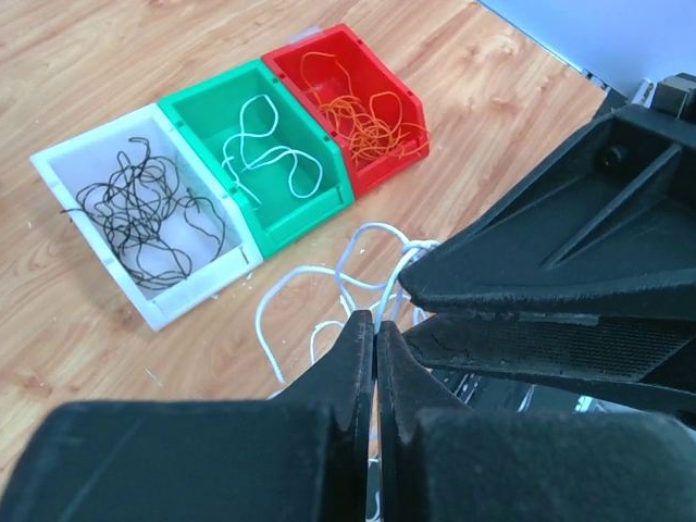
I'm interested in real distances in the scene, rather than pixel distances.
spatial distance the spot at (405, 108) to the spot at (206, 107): 21.8 cm
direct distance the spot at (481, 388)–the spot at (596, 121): 41.1 cm
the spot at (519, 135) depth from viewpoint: 64.3 cm
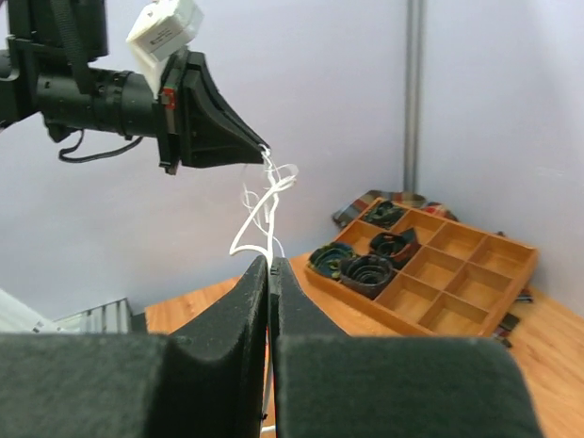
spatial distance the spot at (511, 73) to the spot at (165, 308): 78.5 cm
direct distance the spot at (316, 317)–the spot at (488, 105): 78.9 cm
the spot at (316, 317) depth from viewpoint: 8.8 cm
